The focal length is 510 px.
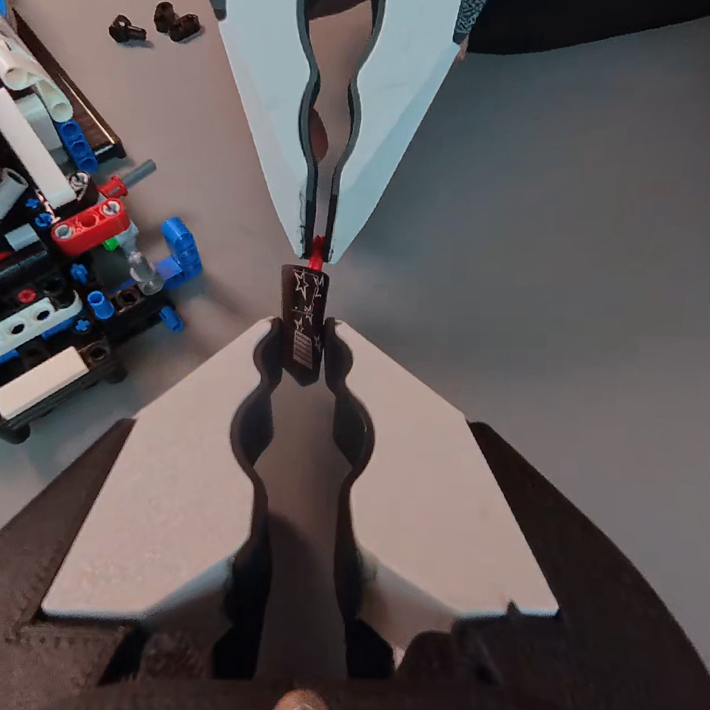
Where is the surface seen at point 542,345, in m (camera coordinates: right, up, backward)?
(0.063, 0.002, -0.181)

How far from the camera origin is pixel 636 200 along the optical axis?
212mm

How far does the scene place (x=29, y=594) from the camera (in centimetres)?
6.1

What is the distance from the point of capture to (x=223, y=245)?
186 millimetres

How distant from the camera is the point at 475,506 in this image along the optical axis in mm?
80

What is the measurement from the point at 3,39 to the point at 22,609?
17.6 centimetres

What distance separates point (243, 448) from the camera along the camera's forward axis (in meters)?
0.093

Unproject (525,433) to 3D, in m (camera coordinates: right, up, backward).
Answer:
(0.053, -0.026, -0.167)

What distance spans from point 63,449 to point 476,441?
0.410ft

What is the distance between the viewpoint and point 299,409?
163 mm

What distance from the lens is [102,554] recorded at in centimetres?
6.6

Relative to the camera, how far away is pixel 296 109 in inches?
5.39

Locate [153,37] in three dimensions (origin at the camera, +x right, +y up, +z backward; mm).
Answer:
(-92, 142, -228)

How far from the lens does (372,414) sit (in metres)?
0.098
